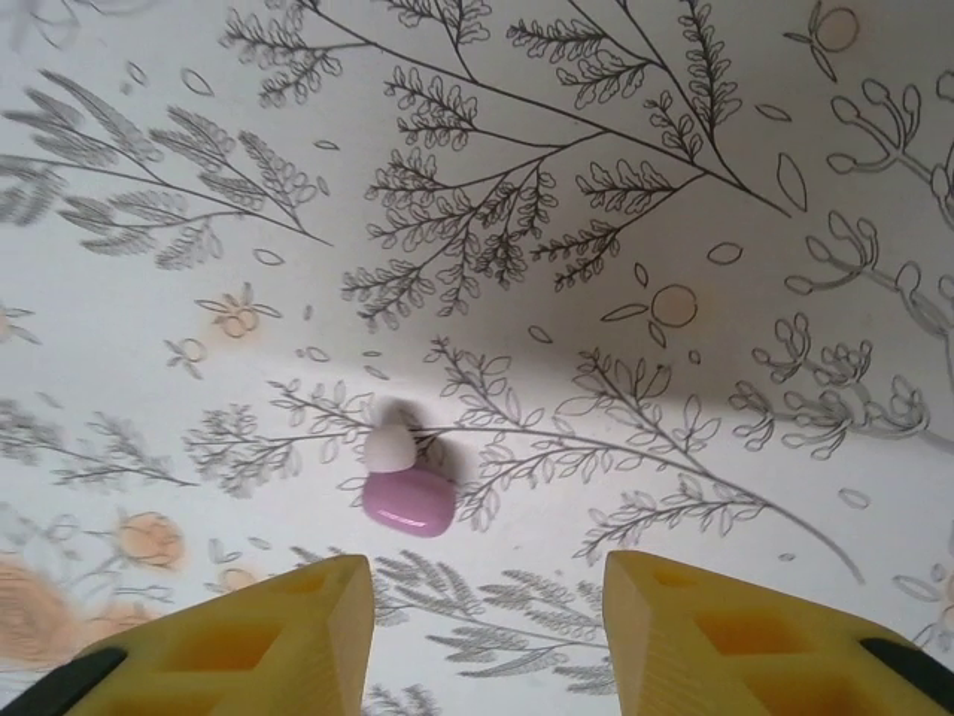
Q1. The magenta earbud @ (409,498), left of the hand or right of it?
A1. Left.

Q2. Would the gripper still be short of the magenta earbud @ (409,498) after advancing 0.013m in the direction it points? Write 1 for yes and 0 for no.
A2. 1

